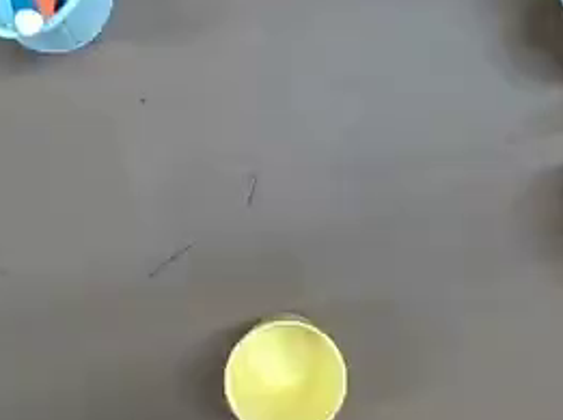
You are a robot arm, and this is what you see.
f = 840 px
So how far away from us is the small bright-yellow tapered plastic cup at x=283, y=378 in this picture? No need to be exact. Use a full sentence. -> The depth of the small bright-yellow tapered plastic cup at x=283, y=378 is 566mm.
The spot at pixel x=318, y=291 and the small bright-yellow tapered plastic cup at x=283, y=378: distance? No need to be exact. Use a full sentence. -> In the real scene, the spot at pixel x=318, y=291 and the small bright-yellow tapered plastic cup at x=283, y=378 are separated by 67mm, point to point.
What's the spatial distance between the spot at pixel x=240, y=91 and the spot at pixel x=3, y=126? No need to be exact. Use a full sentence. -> The distance separating the spot at pixel x=240, y=91 and the spot at pixel x=3, y=126 is roughly 166mm.
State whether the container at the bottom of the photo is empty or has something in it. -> It looks empty.
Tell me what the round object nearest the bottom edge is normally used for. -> It looks like a cup, which is normally used for drinking or holding small things.
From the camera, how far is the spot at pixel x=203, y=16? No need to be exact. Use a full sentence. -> The spot at pixel x=203, y=16 has a depth from the camera of 579mm.
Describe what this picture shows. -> A yellow cup stands on a grey-brown surface with a few dark marks, while a light blue container holding colourful items is partly visible in the top left corner and dark blurry shapes sit at the right edge.
